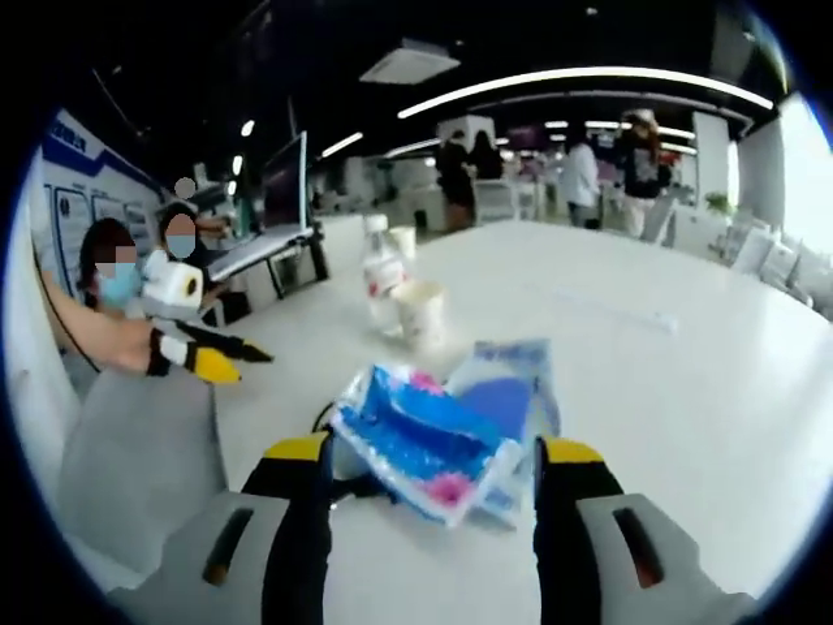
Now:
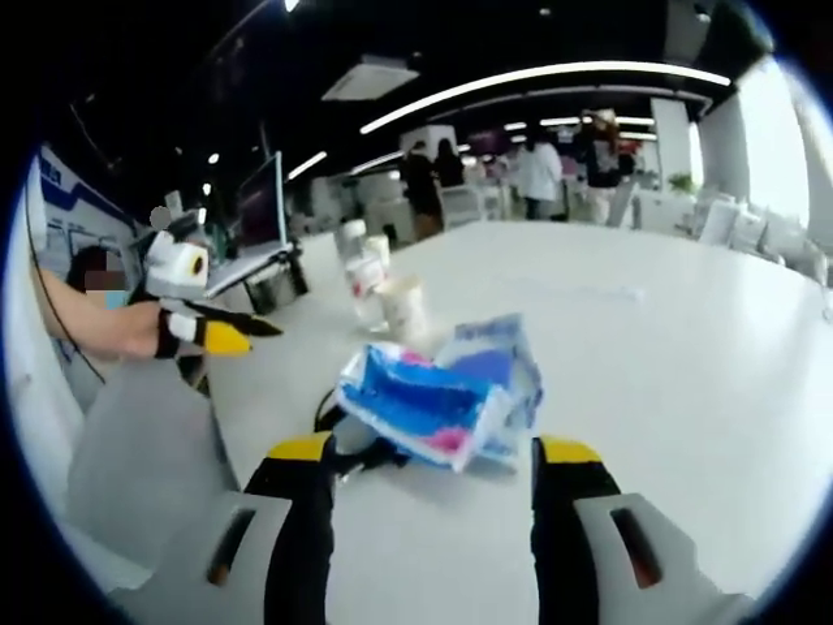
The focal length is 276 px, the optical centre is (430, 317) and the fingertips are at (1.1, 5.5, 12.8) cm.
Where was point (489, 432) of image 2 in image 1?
[494, 482]
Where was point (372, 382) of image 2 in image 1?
[374, 407]
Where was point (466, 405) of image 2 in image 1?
[473, 451]
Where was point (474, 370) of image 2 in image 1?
[489, 403]
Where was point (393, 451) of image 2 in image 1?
[387, 490]
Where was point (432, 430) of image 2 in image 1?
[432, 474]
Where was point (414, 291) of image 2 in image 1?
[434, 299]
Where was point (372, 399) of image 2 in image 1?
[372, 426]
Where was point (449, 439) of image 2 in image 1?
[449, 488]
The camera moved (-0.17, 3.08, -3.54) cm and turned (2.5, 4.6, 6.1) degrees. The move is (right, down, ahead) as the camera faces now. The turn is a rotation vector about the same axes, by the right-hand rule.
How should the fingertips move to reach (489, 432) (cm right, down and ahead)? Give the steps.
Same point in image 1: (494, 482)
Lens distortion: too large to triangulate
Depth by eye ≈ 20.0 cm
Right of the camera ≈ 4.7 cm
Down from the camera ≈ 9.0 cm
Offset = (right, down, depth) - fingertips = (4.7, 9.0, 20.0) - (1.1, 5.5, 12.8) = (3.6, 3.5, 7.2) cm
If I closed now, would that point be between the fingertips? no
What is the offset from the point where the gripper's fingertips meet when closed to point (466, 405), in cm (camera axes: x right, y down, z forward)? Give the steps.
Same point in image 1: (473, 451)
Lens distortion: too large to triangulate
Depth by eye ≈ 20.8 cm
Right of the camera ≈ 2.9 cm
Down from the camera ≈ 6.9 cm
Offset = (right, down, depth) - fingertips = (2.9, 6.9, 20.8) - (1.1, 5.5, 12.8) = (1.8, 1.4, 8.0) cm
If I closed now, would that point be between the fingertips? no
